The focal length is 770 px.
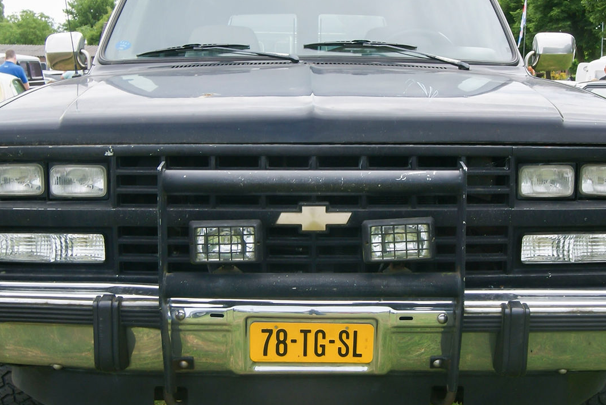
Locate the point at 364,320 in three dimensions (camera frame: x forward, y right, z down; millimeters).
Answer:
(2068, 167, 320)

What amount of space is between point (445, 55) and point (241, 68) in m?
0.93

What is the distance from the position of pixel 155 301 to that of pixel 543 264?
1.14 meters

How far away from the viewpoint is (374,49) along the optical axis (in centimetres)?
330

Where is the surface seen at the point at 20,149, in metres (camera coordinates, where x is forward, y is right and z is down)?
(2.24, -0.82, -0.15)

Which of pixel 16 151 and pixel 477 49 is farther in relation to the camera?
pixel 477 49

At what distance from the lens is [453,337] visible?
2.08m

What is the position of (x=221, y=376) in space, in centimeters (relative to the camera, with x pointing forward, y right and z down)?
(220, -23, 50)

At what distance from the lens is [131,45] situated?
11.3ft

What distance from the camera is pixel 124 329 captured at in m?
2.13

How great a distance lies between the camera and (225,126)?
2188 millimetres

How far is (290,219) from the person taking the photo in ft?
6.96

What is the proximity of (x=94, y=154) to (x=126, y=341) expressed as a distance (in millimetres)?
541

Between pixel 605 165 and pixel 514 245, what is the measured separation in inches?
14.4

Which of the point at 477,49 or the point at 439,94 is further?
the point at 477,49

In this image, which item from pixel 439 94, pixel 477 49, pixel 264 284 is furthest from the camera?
pixel 477 49

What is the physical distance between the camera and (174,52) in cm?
331

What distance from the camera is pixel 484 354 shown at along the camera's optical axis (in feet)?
7.04

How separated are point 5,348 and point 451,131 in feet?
4.65

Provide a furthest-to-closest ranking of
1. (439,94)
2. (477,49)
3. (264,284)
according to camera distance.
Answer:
(477,49)
(439,94)
(264,284)

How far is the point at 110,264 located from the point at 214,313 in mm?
416

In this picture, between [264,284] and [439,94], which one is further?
[439,94]

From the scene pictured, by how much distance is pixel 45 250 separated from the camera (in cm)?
229
